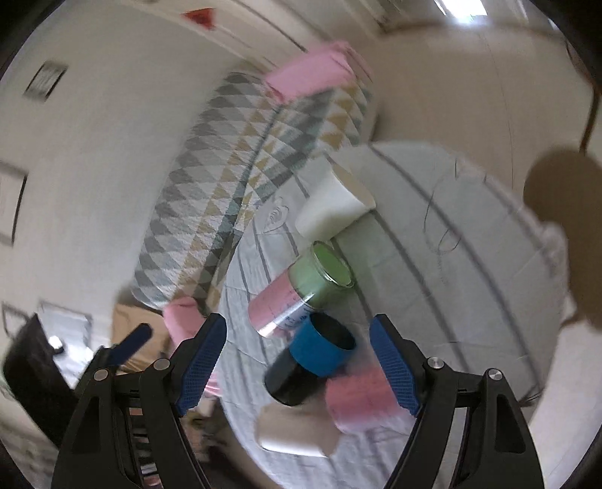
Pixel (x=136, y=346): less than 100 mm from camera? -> no
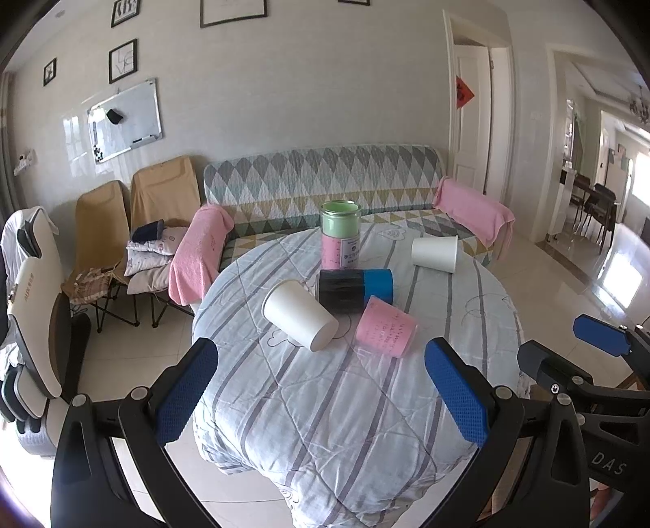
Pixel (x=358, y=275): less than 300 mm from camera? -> no
